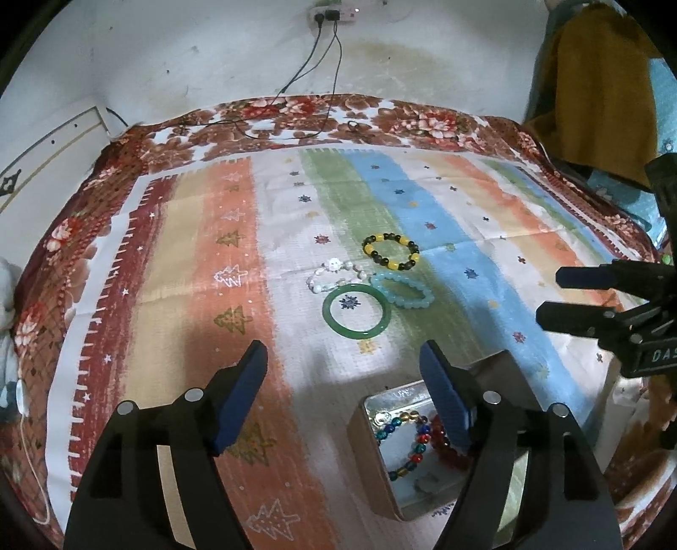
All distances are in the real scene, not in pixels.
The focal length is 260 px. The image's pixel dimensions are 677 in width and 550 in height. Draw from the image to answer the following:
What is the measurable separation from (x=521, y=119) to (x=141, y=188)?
1809 millimetres

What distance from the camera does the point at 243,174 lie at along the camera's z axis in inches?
19.56

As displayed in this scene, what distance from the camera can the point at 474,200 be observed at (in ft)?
1.700

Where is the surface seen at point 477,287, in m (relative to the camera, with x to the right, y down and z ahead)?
(0.193, 0.011, 0.337)

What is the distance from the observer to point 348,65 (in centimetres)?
78.0

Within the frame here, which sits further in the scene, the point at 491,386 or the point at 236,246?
the point at 236,246

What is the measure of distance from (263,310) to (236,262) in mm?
90

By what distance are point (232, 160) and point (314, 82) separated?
581mm

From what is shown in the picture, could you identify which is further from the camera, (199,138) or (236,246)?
(199,138)

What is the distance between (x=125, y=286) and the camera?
0.276 m

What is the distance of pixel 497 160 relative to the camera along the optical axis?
0.805m

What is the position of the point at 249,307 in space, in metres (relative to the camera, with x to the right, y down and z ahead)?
(-0.106, 0.032, 0.281)

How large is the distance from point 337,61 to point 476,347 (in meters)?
1.073

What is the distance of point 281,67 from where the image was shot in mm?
730

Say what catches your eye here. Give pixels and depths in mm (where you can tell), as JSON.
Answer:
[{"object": "metal tin", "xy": [383, 456]}, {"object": "floral blanket", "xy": [295, 110], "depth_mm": 801}, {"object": "yellow-brown garment", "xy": [593, 85]}, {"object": "light blue bead bracelet", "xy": [402, 290]}, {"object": "yellow-and-black bead bracelet", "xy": [391, 251]}, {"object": "white bead bracelet", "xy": [334, 275]}]

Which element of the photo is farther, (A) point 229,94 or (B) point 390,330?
(A) point 229,94

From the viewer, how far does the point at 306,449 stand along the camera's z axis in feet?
0.596

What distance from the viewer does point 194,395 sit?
0.232ft
